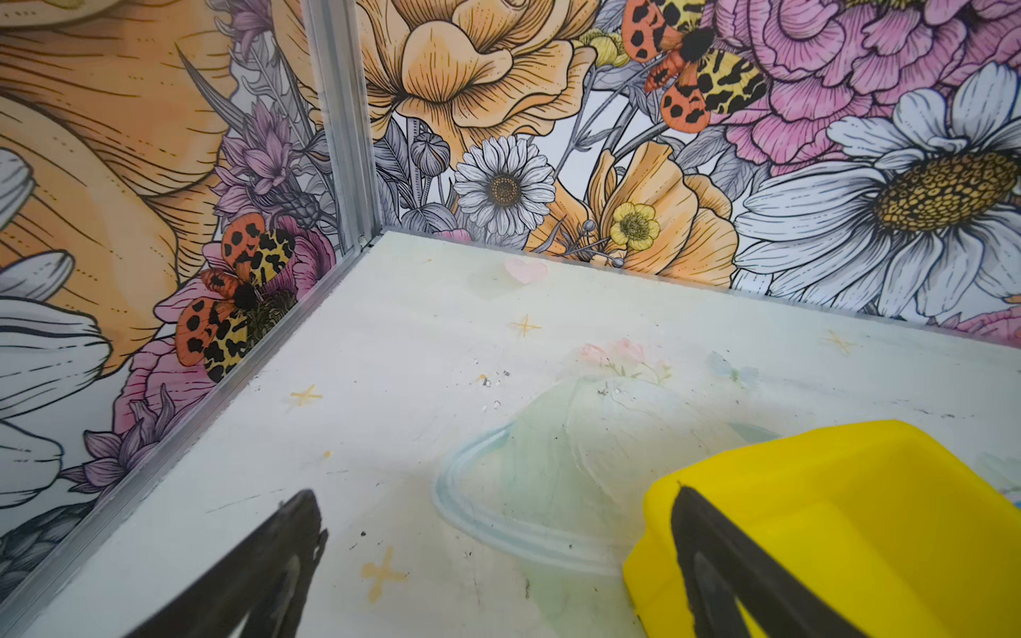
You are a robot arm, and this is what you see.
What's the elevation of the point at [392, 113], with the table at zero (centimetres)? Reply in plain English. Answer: Its height is 12.6cm.
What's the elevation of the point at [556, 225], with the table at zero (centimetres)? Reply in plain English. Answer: It's 2.5cm up.
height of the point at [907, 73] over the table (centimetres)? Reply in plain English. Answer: It's 21.3cm up.
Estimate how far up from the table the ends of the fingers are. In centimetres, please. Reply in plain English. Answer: The drop is 13.2cm.
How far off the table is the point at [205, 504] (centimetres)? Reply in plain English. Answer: It's 0.0cm up.
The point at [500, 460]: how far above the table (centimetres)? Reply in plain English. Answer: Its height is 0.0cm.
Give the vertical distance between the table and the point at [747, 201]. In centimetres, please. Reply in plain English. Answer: Its height is 9.0cm.
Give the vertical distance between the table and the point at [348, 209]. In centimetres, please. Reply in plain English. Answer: It's 1.7cm up.
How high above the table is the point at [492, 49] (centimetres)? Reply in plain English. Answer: It's 19.6cm up.
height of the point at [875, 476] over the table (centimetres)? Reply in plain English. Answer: Its height is 4.1cm.
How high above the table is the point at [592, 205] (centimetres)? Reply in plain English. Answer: Its height is 5.8cm.
